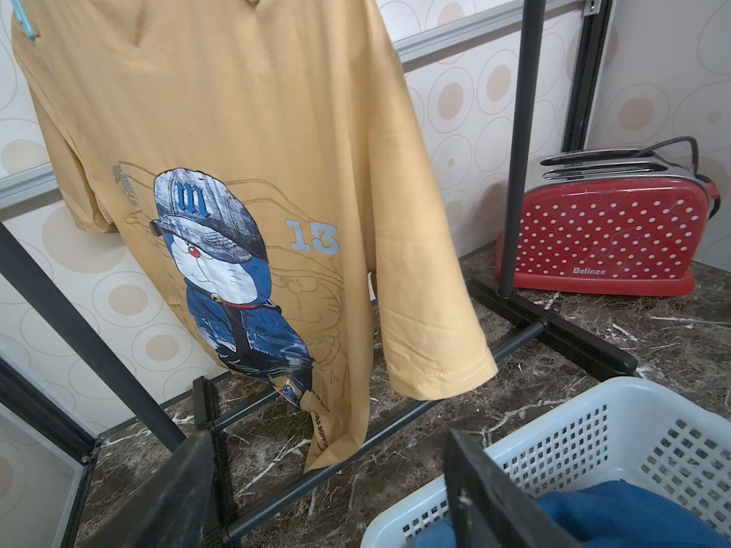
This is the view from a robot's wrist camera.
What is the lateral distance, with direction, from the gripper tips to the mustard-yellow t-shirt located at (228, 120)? left by 70 millimeters
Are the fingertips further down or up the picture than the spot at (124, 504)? up
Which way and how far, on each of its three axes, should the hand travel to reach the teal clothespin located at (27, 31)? left by 267 millimeters, up by 146 millimeters and forward by 273 millimeters
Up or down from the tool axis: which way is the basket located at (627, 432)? down
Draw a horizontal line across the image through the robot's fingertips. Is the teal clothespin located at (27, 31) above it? yes
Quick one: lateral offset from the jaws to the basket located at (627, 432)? right by 325 millimeters
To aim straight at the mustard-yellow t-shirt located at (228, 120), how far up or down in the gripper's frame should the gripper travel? up by 80 millimeters
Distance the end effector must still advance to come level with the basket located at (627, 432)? 160 millimeters
